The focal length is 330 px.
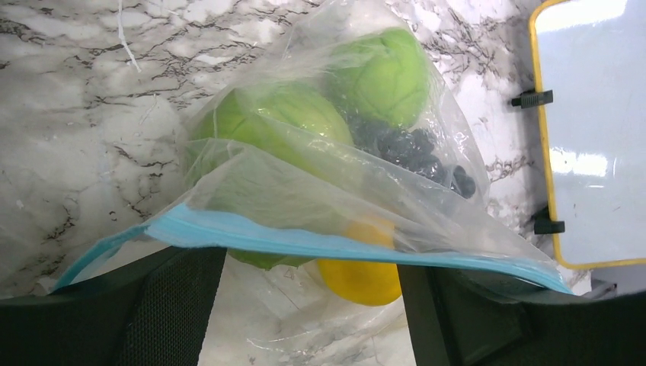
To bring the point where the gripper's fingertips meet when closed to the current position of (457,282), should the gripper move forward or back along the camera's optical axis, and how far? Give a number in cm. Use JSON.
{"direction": "back", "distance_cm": 6.7}

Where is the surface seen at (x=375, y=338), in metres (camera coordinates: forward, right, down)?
(0.288, 0.043, 0.133)

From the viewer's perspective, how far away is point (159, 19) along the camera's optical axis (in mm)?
193

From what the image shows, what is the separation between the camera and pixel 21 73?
0.16m

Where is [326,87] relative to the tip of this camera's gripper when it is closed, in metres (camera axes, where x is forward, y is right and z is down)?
(0.030, 0.007, -0.073)

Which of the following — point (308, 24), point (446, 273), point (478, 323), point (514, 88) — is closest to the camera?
point (478, 323)

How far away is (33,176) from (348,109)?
0.17 meters

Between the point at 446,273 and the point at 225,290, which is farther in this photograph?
the point at 225,290

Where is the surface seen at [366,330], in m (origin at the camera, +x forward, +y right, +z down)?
(0.283, 0.035, 0.123)

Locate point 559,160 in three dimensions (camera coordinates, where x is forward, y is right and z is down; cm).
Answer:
(36.4, 26.0, -3.0)

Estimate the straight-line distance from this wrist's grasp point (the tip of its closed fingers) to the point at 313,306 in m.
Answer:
0.13

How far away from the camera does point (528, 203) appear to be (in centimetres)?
39.7

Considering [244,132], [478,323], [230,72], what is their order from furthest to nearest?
[230,72], [244,132], [478,323]

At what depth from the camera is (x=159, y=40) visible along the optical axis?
0.635 ft

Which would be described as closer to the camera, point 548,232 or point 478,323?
point 478,323

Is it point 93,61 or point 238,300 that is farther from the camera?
point 238,300

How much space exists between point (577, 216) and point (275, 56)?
1.225 ft

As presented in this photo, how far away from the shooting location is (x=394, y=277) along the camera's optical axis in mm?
212

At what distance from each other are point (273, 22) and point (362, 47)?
0.07 metres

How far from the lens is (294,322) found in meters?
0.25

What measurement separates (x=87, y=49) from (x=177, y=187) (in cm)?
8.7

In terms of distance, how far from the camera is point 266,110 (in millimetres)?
151

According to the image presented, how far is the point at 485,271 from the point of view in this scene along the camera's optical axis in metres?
0.09

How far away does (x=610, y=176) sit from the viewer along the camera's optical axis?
35.7 cm

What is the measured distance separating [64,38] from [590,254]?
512 mm

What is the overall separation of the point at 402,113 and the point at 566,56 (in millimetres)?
267

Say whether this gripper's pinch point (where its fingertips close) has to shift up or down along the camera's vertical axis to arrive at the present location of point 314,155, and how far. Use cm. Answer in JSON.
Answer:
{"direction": "up", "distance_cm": 3.2}
